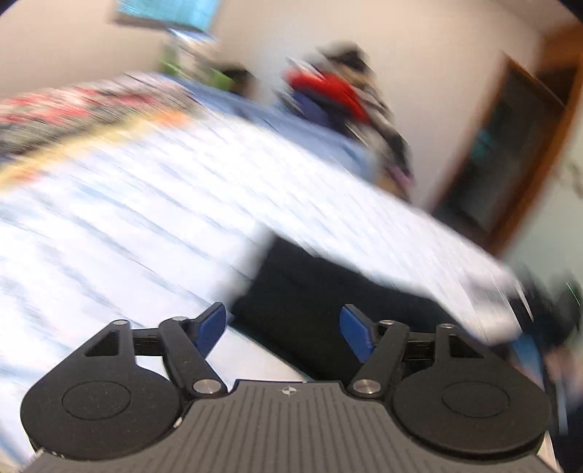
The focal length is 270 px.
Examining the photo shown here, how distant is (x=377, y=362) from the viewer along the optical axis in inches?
2.80

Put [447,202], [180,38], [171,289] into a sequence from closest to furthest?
1. [171,289]
2. [180,38]
3. [447,202]

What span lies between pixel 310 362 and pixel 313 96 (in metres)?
2.03

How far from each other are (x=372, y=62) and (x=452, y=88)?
81.9 centimetres

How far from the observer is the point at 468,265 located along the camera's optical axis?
0.66m

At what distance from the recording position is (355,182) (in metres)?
0.82

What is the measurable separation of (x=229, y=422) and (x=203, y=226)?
0.36 m

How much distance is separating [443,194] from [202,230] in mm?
2701

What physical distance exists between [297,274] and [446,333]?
0.924ft

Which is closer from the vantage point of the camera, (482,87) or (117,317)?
(117,317)

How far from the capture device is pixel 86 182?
0.36 m

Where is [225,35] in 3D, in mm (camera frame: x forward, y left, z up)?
(2213, 679, 2242)

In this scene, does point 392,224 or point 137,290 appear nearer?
point 137,290

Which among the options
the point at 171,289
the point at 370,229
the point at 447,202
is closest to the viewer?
the point at 171,289

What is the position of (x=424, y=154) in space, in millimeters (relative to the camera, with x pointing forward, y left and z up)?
(2309, -1324, 872)

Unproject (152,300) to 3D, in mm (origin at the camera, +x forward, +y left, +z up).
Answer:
(261, 145, -61)

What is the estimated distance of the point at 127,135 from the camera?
56.5 centimetres

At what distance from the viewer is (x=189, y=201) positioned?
424 mm

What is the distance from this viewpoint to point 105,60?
1.33 metres

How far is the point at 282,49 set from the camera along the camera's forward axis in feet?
7.62

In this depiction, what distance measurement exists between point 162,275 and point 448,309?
491 mm

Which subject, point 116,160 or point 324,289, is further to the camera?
point 116,160

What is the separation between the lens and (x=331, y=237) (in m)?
0.49
